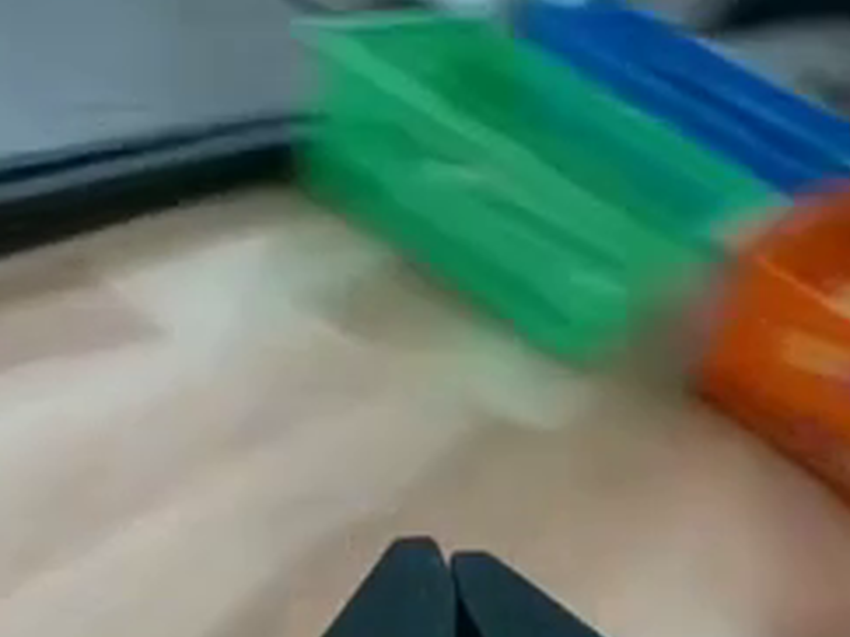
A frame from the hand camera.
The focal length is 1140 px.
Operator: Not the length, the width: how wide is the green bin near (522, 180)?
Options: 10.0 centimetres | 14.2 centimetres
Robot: 14.2 centimetres
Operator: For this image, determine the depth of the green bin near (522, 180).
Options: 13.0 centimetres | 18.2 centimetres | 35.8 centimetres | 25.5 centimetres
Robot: 35.8 centimetres
